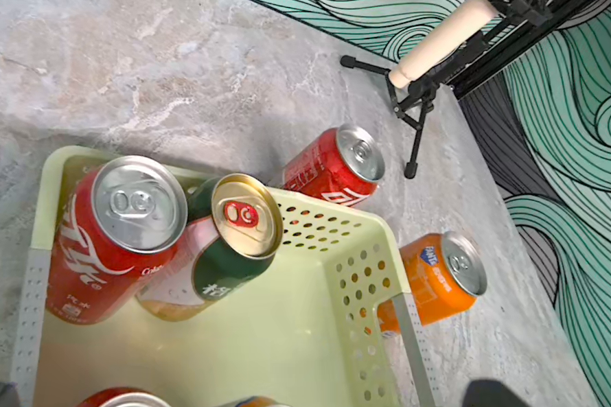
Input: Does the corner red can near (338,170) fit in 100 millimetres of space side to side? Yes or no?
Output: yes
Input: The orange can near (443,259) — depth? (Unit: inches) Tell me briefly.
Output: The range from the camera to the orange can near (443,259) is 15.0 inches.
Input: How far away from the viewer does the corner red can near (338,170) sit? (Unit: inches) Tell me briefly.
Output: From the lens, the corner red can near (338,170) is about 14.9 inches away.
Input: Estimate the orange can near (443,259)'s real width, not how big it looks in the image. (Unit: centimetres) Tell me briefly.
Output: A grasp on the orange can near (443,259) requires a jaw opening of about 6.8 centimetres.
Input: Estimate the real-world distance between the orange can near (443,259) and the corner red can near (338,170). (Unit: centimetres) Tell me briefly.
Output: Straight-line distance, the orange can near (443,259) to the corner red can near (338,170): 11.1 centimetres.
